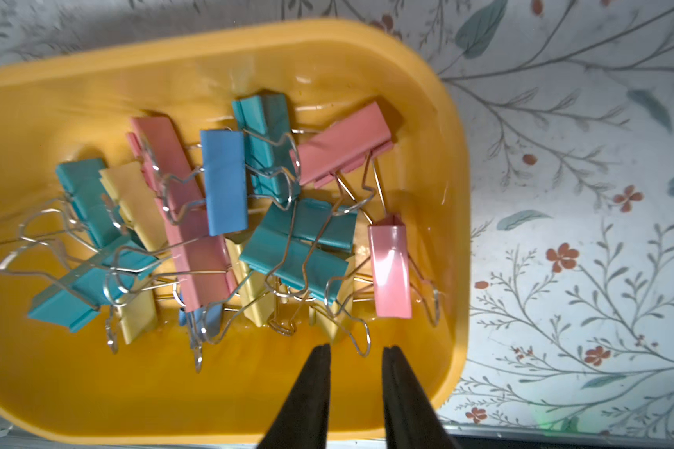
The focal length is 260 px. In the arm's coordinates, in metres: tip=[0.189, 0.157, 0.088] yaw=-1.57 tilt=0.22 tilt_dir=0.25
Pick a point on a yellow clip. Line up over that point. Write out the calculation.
Yellow clip: pixel (121, 179)
Spot straight below the gripper: (367, 264)
Gap right in the picture ≈ -0.138 m
Gap up in the picture ≈ 0.051 m
Picture right, in the arm's axes = (cos(yaw), sin(yaw)) = (cos(-1.57), sin(-1.57)) = (0.001, -1.000)
Picture up, in the arm's axes = (-sin(yaw), cos(yaw)) = (1.000, 0.001)
Move = gap right × picture right + gap up × picture up = -0.138 × (0.001, -1.000) + 0.051 × (1.000, 0.001) = (0.051, 0.138) m
Target = tip + move = (0.189, 0.157) + (0.051, 0.138) = (0.240, 0.295) m
Length of the move = √(0.051² + 0.138²) = 0.147 m
Already lined up (within 0.02 m)? 0.147 ≥ 0.02, so no
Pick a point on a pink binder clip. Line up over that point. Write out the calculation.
Pink binder clip: pixel (199, 256)
Spot straight below the gripper: (367, 264)
Gap right in the picture ≈ -0.098 m
Gap up in the picture ≈ 0.010 m
Picture right, in the arm's axes = (cos(yaw), sin(yaw)) = (cos(-1.57), sin(-1.57)) = (0.001, -1.000)
Picture up, in the arm's axes = (-sin(yaw), cos(yaw)) = (1.000, 0.001)
Move = gap right × picture right + gap up × picture up = -0.098 × (0.001, -1.000) + 0.010 × (1.000, 0.001) = (0.010, 0.098) m
Target = tip + move = (0.189, 0.157) + (0.010, 0.098) = (0.199, 0.255) m
Length of the move = √(0.010² + 0.098²) = 0.099 m
Already lined up (within 0.02 m)? 0.099 ≥ 0.02, so no
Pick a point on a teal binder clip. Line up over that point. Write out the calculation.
Teal binder clip: pixel (79, 173)
Spot straight below the gripper: (367, 264)
Gap right in the picture ≈ -0.165 m
Gap up in the picture ≈ 0.054 m
Picture right, in the arm's axes = (cos(yaw), sin(yaw)) = (cos(-1.57), sin(-1.57)) = (0.001, -1.000)
Picture up, in the arm's axes = (-sin(yaw), cos(yaw)) = (1.000, 0.001)
Move = gap right × picture right + gap up × picture up = -0.165 × (0.001, -1.000) + 0.054 × (1.000, 0.001) = (0.054, 0.165) m
Target = tip + move = (0.189, 0.157) + (0.054, 0.165) = (0.243, 0.322) m
Length of the move = √(0.054² + 0.165²) = 0.174 m
Already lined up (within 0.02 m)? 0.174 ≥ 0.02, so no
